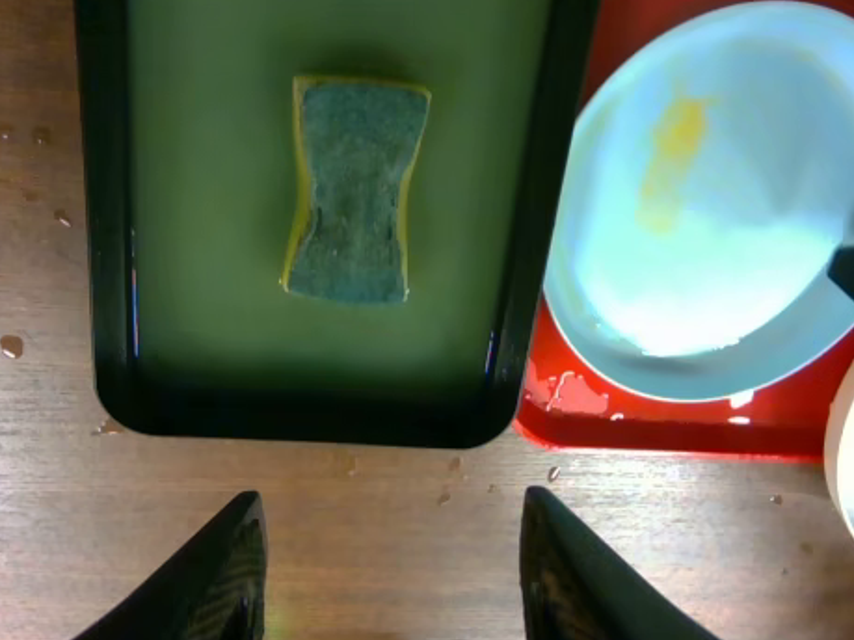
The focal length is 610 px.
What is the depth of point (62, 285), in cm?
28.1
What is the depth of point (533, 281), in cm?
27.5
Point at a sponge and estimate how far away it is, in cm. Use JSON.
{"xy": [361, 118], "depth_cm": 24.1}
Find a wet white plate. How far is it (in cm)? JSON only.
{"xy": [750, 149], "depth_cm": 28.7}
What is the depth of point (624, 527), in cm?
36.6
